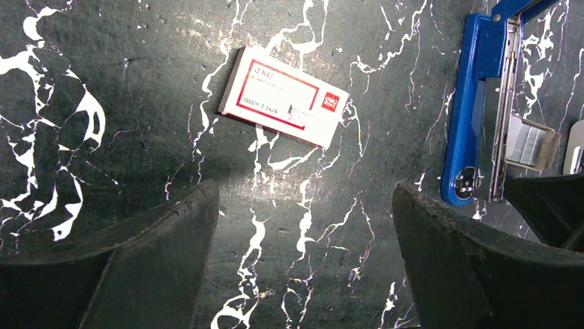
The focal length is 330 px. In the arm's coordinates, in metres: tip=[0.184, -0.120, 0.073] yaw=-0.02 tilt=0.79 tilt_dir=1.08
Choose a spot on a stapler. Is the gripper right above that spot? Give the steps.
Stapler: at (492, 36)
Spot straight below the gripper: (264, 161)
Offset right in the image ≈ 0.166 m
Offset up in the image ≈ 0.081 m
Image right, in the arm's axes = (cos(yaw), sin(yaw)) = (cos(-0.02), sin(-0.02)) = (1.000, -0.020)
Image up, in the arm's axes = (-sin(yaw), cos(yaw)) = (0.020, 1.000)
Move = offset right * image right + offset up * image up = 0.166 * (1.000, -0.020) + 0.081 * (0.020, 1.000) = (0.168, 0.078) m
Target = tip + move = (0.184, -0.120) + (0.168, 0.078) = (0.352, -0.042) m
Length of the move = sqrt(0.168^2 + 0.078^2) = 0.185 m
Lined up (within 0.02 m)? 0.185 >= 0.02, so no
